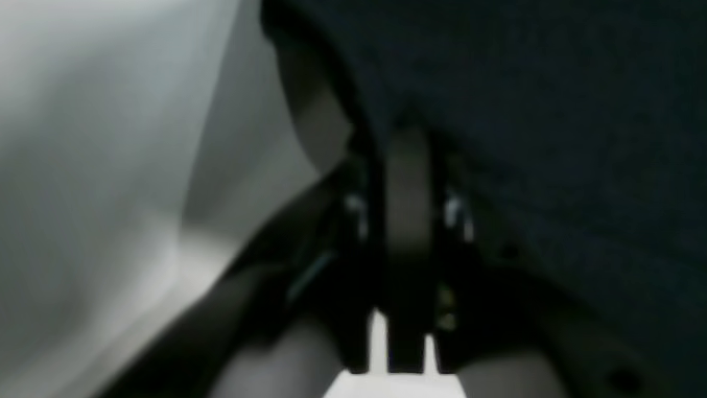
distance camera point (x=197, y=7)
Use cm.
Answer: 19.4 cm
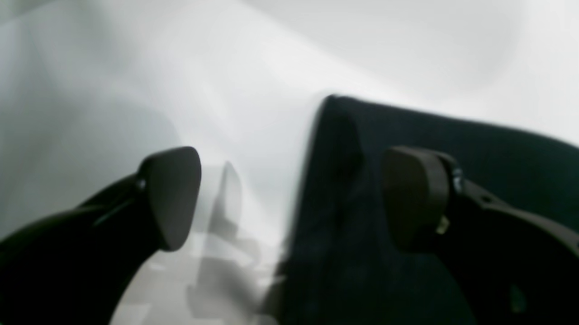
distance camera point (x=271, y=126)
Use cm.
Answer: 14.8 cm
